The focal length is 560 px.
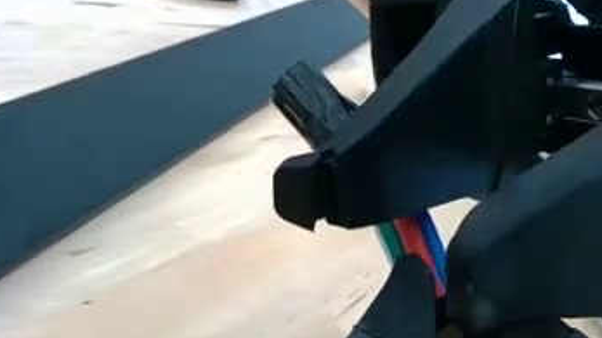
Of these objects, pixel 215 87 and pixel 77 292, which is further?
pixel 215 87

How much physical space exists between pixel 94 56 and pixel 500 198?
9.56 inches

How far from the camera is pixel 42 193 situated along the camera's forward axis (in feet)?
0.68

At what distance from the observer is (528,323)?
2.79 inches

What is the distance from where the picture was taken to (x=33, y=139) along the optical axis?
0.726 feet

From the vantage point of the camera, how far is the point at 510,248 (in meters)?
0.07

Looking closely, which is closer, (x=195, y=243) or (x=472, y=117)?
(x=472, y=117)

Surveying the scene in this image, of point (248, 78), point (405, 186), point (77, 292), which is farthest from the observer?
point (248, 78)

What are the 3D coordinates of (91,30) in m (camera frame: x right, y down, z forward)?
(-0.097, -0.065, 0.289)

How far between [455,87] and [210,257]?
0.478ft

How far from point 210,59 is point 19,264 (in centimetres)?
16.4

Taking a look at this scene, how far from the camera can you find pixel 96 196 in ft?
0.72

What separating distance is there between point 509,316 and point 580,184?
0.79 inches

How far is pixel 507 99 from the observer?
12.9cm

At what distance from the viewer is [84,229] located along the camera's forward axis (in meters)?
0.21

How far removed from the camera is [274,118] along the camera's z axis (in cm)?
32.7

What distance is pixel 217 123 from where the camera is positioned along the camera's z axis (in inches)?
11.35

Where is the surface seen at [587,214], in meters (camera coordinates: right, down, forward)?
(0.038, 0.006, 0.069)

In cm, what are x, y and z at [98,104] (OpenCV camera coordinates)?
(-8.2, -2.6, 25.1)

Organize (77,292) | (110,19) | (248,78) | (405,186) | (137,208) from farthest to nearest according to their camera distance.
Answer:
1. (248,78)
2. (110,19)
3. (137,208)
4. (77,292)
5. (405,186)

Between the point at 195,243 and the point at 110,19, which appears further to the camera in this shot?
the point at 110,19

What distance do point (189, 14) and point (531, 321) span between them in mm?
315

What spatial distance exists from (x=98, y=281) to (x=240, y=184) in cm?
8.7
